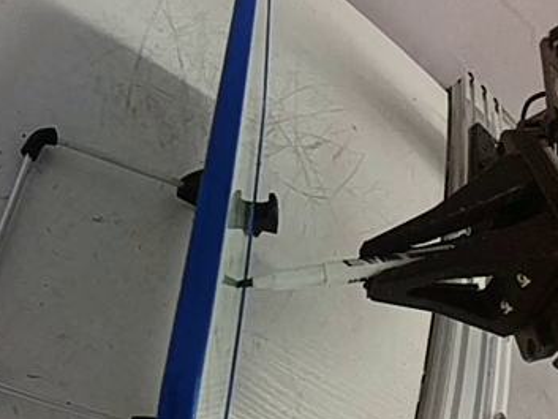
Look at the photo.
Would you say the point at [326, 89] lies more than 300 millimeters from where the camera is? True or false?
true
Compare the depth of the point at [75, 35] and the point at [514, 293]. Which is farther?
the point at [75, 35]
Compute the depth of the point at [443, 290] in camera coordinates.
around 227 millimeters
